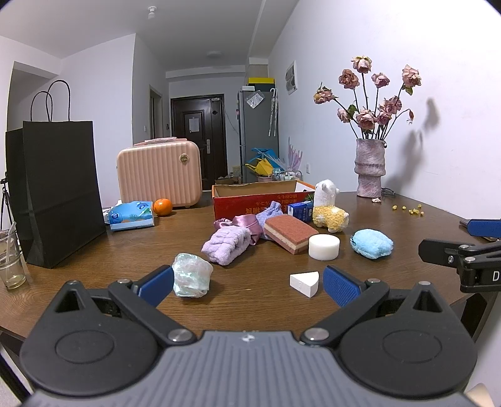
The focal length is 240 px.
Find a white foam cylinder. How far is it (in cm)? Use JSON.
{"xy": [324, 246], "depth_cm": 40.4}
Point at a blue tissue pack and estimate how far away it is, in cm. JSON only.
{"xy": [131, 215], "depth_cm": 59.8}
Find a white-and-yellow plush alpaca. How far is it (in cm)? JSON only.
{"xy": [329, 207], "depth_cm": 54.8}
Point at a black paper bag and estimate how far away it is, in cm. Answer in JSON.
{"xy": [59, 191], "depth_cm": 40.8}
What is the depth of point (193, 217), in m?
0.714
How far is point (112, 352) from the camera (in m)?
0.045
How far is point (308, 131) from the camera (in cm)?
210.4
